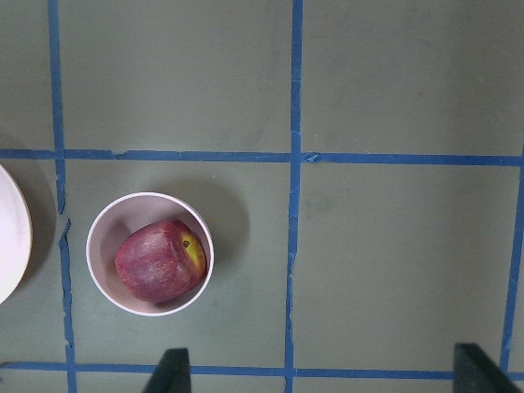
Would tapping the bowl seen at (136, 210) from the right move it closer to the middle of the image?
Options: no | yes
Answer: no
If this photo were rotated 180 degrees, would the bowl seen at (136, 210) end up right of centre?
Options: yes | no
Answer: yes
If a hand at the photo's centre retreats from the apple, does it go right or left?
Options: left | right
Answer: right
